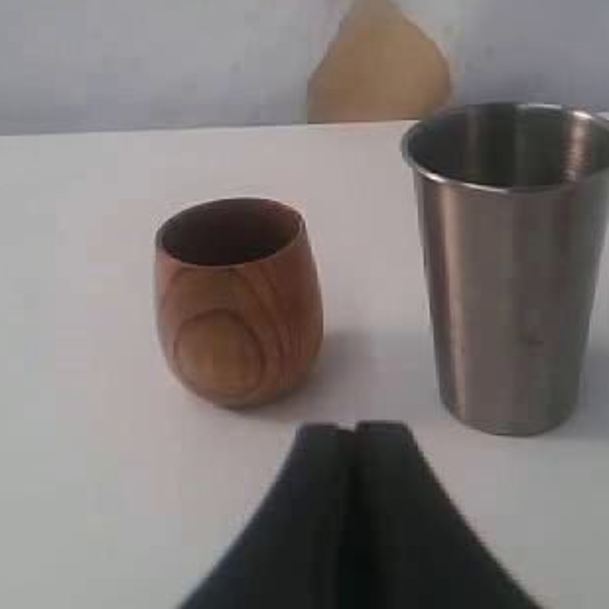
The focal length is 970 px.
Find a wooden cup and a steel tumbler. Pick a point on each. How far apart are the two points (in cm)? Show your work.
Wooden cup: pixel (235, 298), depth: about 38.1 cm
Steel tumbler: pixel (515, 265), depth: about 35.3 cm
Gap in the image plane: about 10.6 cm
Depth gap = 38.1 - 35.3 = 2.8 cm
Total distance = sqrt(gap in the image plane^2 + depth gap^2) = sqrt(10.6^2 + 2.8^2) = 11.0 cm
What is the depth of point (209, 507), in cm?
36.7
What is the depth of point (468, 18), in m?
0.691
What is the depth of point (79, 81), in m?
0.718
